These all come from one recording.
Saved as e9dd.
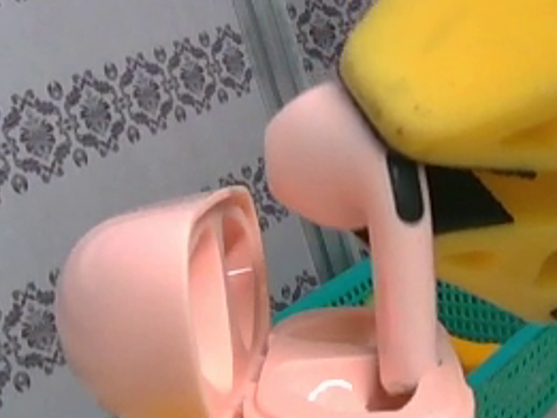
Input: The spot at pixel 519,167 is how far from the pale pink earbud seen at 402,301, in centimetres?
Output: 1.8
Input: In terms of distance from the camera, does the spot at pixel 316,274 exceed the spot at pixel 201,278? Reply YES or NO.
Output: YES.
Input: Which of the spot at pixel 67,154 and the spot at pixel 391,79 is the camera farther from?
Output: spot at pixel 67,154
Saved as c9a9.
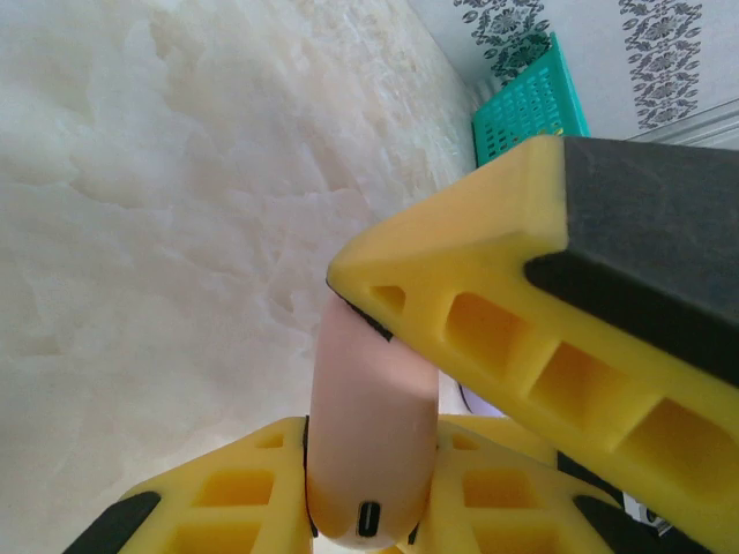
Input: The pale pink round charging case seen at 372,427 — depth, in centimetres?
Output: 6.9
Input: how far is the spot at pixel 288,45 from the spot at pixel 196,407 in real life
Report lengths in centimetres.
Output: 18.3
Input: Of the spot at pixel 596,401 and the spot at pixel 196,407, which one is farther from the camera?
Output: spot at pixel 196,407
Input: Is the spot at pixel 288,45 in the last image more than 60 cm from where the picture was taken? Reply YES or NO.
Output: NO.
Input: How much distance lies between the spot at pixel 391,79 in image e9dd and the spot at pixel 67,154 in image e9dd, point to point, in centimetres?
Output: 62.9
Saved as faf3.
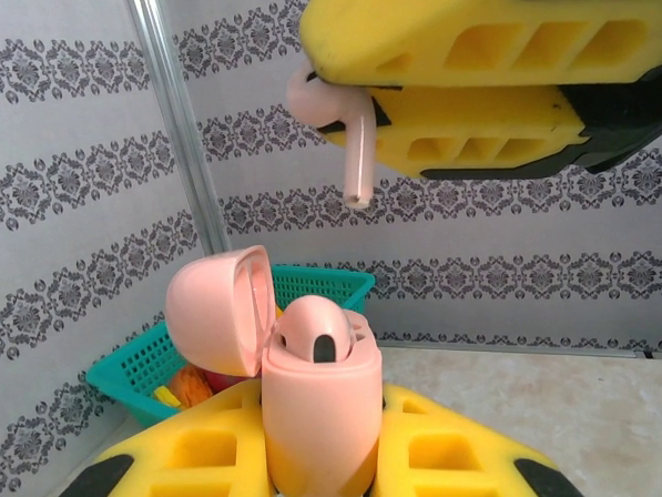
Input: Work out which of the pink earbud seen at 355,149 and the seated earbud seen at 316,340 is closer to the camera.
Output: seated earbud
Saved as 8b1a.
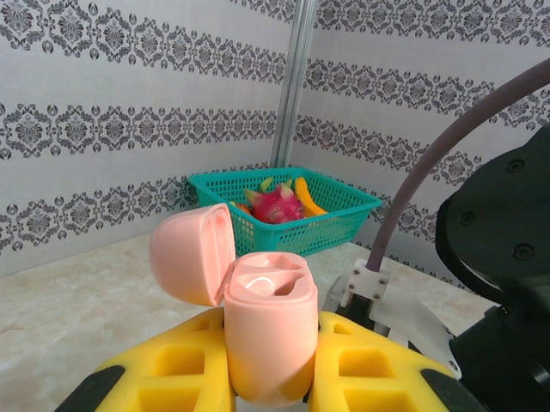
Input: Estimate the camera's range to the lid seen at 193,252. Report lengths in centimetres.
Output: 8.4
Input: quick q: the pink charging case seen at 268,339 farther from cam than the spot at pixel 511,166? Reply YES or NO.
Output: NO.
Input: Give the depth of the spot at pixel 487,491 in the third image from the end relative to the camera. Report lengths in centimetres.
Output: 7.0
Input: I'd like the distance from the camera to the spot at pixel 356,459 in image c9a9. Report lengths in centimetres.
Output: 7.0
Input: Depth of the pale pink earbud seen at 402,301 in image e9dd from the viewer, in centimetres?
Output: 7.6
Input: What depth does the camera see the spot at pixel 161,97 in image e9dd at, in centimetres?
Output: 76.3
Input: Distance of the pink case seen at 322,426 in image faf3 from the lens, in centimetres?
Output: 6.4
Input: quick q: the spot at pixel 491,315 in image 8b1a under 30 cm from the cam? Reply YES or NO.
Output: YES.
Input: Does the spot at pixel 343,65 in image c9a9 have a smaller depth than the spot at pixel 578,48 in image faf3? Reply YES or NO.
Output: NO.
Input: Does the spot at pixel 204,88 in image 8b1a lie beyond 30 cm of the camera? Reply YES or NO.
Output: YES.
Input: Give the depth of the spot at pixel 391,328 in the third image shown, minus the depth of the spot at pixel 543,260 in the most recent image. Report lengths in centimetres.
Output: 63.9
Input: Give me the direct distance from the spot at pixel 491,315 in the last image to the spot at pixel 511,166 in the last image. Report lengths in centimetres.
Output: 9.4
